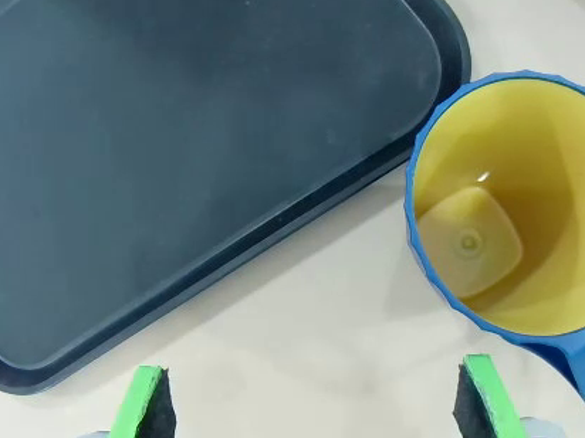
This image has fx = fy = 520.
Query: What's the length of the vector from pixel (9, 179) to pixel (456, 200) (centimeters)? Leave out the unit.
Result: 25.6
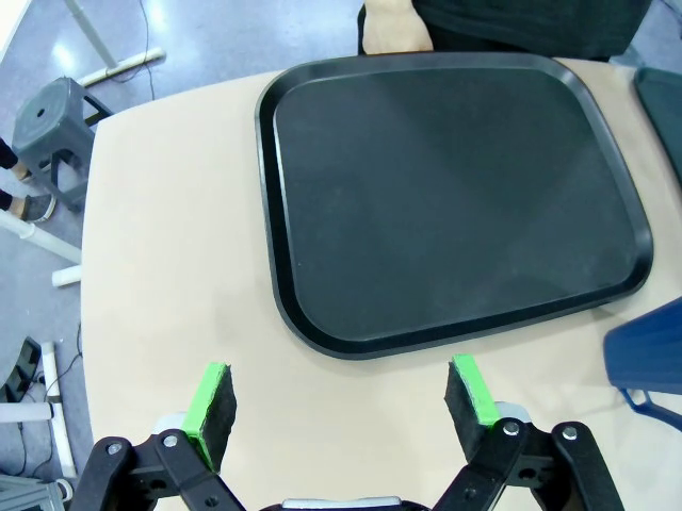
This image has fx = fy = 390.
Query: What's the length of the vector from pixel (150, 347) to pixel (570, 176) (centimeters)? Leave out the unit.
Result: 38.5
